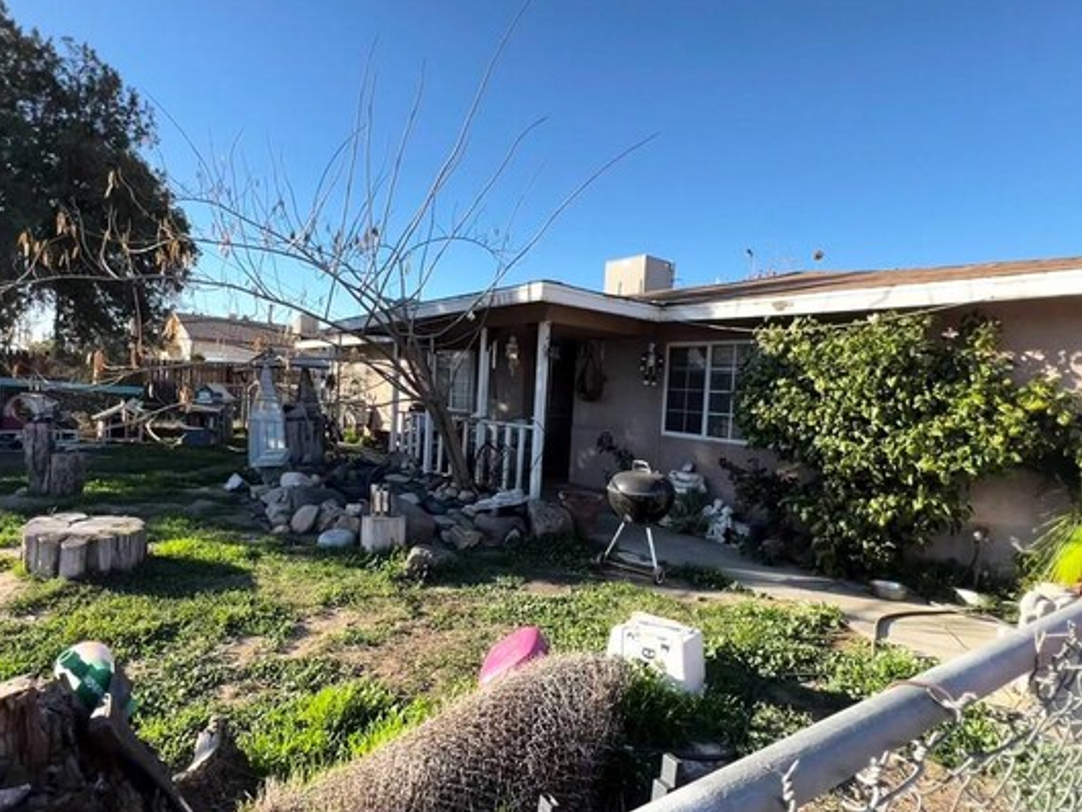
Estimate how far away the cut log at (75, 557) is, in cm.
512.9
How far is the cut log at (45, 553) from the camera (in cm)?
519.1
